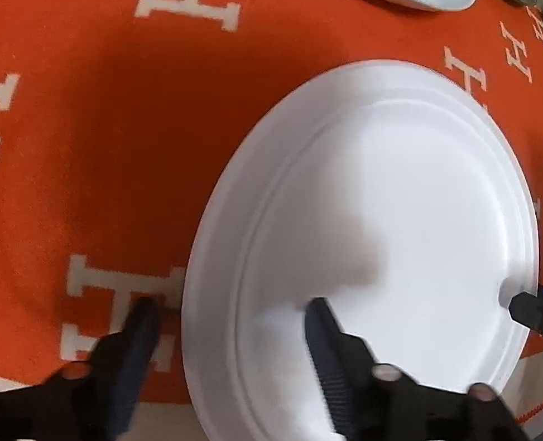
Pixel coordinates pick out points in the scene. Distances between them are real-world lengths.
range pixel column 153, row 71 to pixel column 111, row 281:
8.4cm.
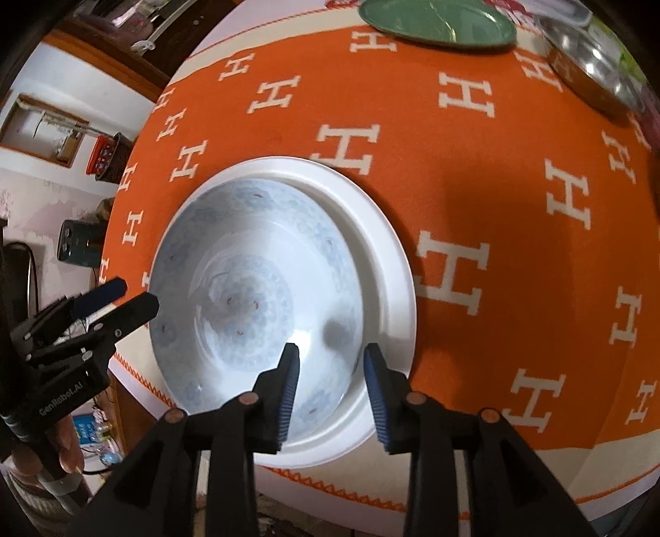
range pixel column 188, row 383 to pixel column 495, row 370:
22.0cm.
